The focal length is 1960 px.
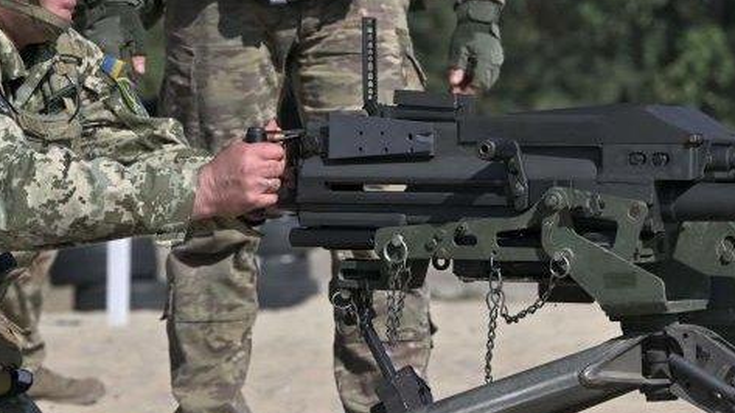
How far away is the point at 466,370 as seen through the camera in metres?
8.19

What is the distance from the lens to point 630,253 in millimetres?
4195

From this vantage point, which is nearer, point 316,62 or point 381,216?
point 381,216

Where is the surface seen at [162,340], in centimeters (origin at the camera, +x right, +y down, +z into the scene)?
(-94, 62, 904)

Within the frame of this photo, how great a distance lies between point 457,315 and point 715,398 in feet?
18.9

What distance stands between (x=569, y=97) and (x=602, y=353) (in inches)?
931

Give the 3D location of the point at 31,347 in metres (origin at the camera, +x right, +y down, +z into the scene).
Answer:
(-1.21, 0.51, 7.10)

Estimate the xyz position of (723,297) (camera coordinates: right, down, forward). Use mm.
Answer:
(834, 213, 4573)

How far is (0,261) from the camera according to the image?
5.21m

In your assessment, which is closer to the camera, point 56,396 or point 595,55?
point 56,396

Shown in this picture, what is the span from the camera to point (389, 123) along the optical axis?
436cm

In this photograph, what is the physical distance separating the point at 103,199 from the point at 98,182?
41 millimetres

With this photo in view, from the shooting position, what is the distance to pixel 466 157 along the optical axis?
14.2 feet

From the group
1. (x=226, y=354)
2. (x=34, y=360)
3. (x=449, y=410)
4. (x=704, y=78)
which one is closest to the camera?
(x=449, y=410)

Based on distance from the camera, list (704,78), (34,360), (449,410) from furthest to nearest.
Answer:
(704,78) > (34,360) > (449,410)

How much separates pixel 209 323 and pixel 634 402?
90.5 inches

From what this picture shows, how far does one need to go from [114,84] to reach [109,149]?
18 centimetres

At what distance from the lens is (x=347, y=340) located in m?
5.57

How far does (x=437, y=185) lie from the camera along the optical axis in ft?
14.2

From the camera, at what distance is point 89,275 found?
10.2 m

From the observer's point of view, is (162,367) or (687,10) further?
(687,10)

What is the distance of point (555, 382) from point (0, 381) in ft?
5.83

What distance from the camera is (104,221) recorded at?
4458 millimetres
